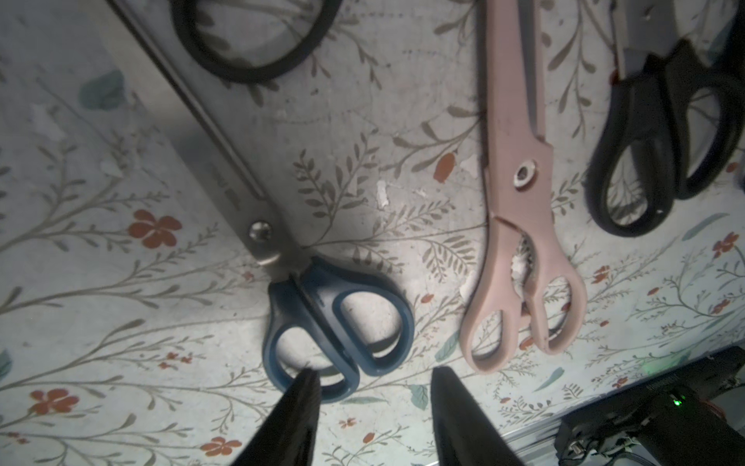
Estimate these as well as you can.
- left/right + up/down from the gripper's centerline to the pale pink-handled shears at pixel [519, 194]
[cm] Number only. Use signs: + is right and down.
= (5.8, -5.4)
- I need the approach-axis distance from the fingertips to the pale pink-handled shears at pixel [519, 194]. [cm] Number only.
= 3.5
